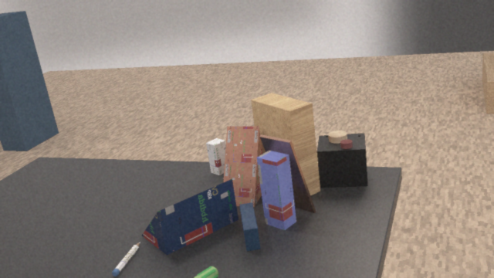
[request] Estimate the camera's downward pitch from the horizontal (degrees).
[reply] 21
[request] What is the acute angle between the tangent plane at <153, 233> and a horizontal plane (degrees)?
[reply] 90
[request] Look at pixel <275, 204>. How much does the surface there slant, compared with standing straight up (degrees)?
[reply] 0
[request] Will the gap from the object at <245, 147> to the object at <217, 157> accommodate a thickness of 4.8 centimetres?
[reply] yes
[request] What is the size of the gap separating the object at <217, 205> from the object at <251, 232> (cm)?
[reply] 1.9
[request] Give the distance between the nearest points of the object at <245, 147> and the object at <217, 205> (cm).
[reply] 1.2
